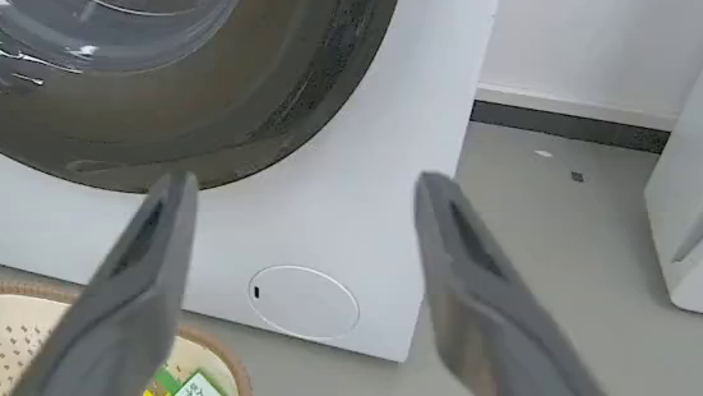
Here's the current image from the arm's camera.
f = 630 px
> What is the depth value of point (610, 256)? Answer in a sentence.
The camera is 854mm from point (610, 256).
> Camera distance of point (116, 8)? Answer in a sentence.
The depth is 496mm.
> Please tell me whether point (486, 120) or point (540, 233) is farther from the camera. Answer in a sentence.
It's point (486, 120).
> distance camera point (369, 96)
Tell me briefly.
459mm, roughly.
> Say the depth of point (9, 74). Tell me briefly.
486mm, roughly.
> Need depth of point (588, 235) from the camera. Answer in a sentence.
I'd say 876mm.
> Can you estimate how far point (369, 96) is from point (486, 120)? Tell me briefly.
Close to 626mm.
